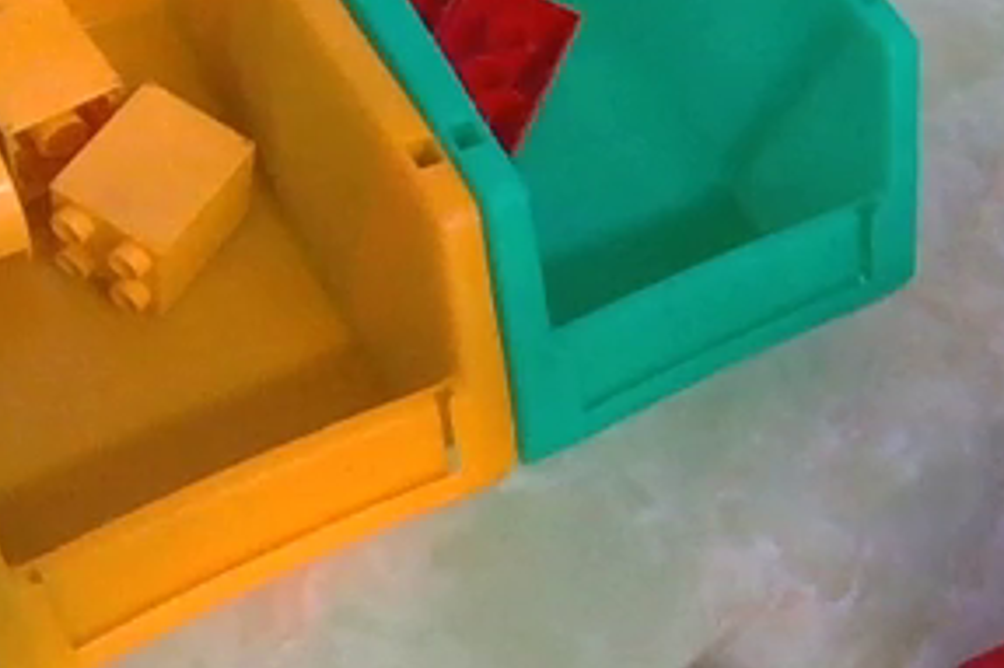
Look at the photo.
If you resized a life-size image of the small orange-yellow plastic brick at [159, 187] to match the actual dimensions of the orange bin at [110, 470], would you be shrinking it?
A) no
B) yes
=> A
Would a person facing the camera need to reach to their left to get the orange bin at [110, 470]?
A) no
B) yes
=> A
